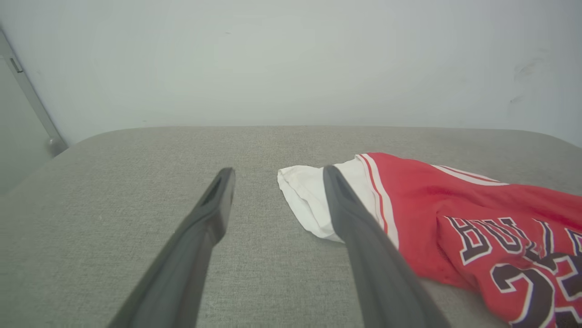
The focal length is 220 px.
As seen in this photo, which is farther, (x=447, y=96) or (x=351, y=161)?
(x=447, y=96)

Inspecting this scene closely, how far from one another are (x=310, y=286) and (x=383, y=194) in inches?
5.44

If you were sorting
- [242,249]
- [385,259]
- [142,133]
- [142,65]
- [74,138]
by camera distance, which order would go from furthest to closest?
[74,138]
[142,65]
[142,133]
[242,249]
[385,259]

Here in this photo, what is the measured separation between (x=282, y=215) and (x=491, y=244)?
19.6cm

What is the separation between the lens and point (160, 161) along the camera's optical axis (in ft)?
1.101

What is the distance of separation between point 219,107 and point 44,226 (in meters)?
0.450

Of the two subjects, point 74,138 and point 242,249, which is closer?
point 242,249

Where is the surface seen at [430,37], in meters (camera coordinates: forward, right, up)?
(0.543, 0.357, 0.304)

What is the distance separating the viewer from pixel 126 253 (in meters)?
0.211

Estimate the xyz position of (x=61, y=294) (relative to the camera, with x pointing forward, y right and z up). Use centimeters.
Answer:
(17.7, -19.8, -11.9)

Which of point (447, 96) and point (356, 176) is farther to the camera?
point (447, 96)

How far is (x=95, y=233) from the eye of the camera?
227 mm

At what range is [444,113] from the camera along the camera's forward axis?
66.0 cm

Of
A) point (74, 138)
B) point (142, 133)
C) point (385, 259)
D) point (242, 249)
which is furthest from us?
point (74, 138)

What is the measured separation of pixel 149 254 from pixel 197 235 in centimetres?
19.0

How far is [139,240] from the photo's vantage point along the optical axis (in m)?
0.222

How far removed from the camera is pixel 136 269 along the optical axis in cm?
19.9

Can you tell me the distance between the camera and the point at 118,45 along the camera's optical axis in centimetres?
52.2

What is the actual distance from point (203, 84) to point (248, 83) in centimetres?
11.8

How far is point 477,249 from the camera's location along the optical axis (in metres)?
0.182

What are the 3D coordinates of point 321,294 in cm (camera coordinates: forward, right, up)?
(18.6, 2.8, -11.7)

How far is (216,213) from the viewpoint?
77 mm

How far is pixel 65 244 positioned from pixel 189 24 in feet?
1.620
